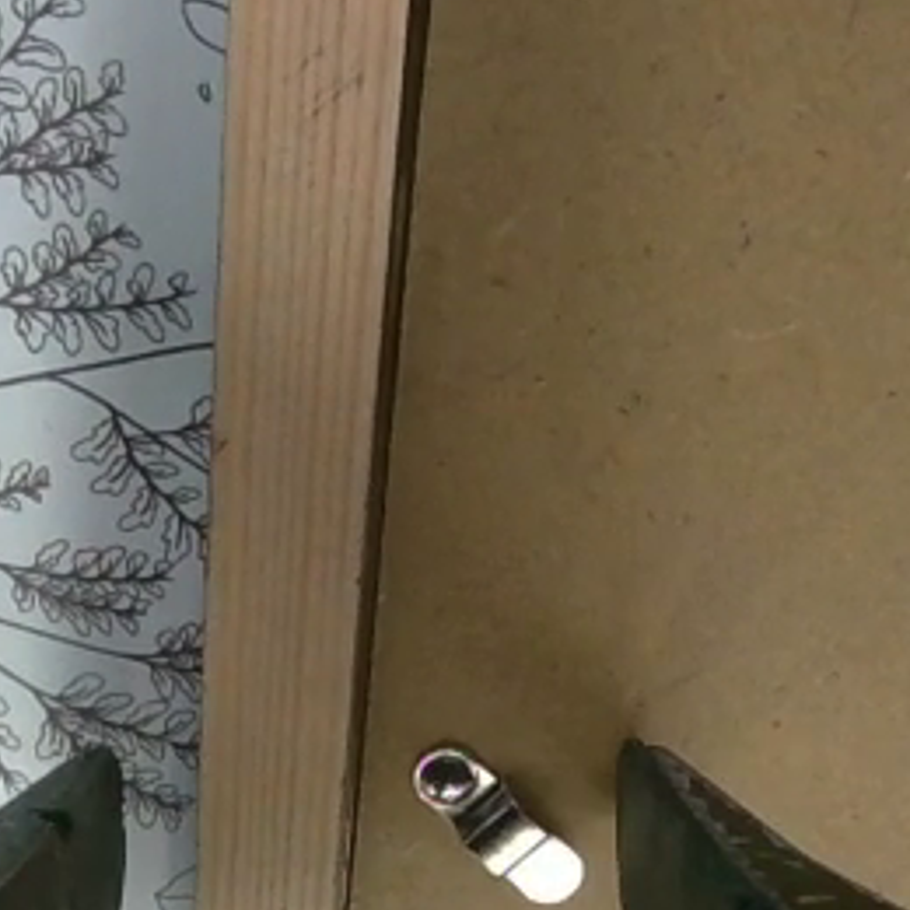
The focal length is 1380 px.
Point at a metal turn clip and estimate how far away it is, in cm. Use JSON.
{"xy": [453, 782], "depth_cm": 15.5}
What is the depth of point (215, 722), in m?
0.139
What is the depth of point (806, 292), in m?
0.136
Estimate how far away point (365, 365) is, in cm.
12.6
